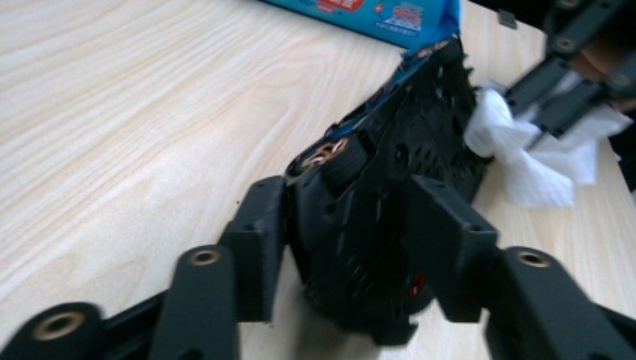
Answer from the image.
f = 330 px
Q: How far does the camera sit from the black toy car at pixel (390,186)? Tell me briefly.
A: 10.0 cm.
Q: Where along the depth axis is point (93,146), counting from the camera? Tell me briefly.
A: Roughly 14.6 cm from the viewpoint.
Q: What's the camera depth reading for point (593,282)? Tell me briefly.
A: 16.2 cm, roughly.
